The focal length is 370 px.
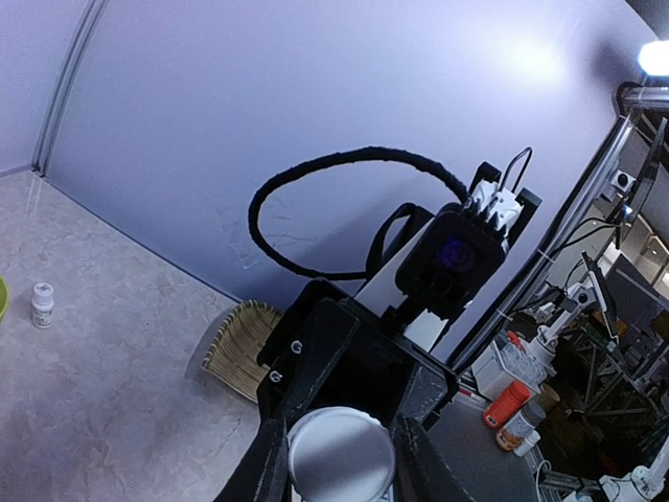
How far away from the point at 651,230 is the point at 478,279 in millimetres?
5343

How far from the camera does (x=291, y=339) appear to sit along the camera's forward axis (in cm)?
17.3

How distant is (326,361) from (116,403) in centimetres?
32.6

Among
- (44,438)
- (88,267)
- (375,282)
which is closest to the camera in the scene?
(375,282)

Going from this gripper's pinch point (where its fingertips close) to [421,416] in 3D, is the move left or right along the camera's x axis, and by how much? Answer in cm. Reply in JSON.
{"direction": "right", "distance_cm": 3.5}

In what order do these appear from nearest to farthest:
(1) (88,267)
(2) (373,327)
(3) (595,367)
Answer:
(2) (373,327) < (1) (88,267) < (3) (595,367)

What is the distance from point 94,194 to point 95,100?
0.20 m

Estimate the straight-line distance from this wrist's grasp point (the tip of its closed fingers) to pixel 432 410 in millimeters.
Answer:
75

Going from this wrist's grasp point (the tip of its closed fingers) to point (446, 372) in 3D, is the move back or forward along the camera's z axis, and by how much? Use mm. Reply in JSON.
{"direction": "forward", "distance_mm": 89}

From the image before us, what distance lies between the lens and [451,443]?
0.58 m

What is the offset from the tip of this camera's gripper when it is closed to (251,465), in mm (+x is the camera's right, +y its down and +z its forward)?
(-19, -4, -25)

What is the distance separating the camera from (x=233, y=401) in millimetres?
440

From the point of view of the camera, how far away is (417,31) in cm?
54.2

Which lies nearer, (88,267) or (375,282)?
(375,282)

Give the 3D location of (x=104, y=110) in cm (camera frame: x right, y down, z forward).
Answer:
(-46.5, -28.3, 60.3)

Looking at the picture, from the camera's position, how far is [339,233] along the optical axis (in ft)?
2.19

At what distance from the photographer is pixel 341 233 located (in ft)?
2.19

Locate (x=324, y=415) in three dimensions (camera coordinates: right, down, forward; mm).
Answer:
(-3, 42, 89)

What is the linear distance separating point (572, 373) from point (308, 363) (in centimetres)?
420.8

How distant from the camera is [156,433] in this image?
1.096ft

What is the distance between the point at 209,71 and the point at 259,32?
0.369ft

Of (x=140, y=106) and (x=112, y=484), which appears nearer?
(x=112, y=484)

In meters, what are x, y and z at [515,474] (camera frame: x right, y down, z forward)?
(0.355, 0.439, 0.576)

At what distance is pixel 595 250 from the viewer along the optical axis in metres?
0.63

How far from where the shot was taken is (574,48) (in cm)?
52.4

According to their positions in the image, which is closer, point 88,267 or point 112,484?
point 112,484

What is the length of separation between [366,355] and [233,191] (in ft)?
1.78
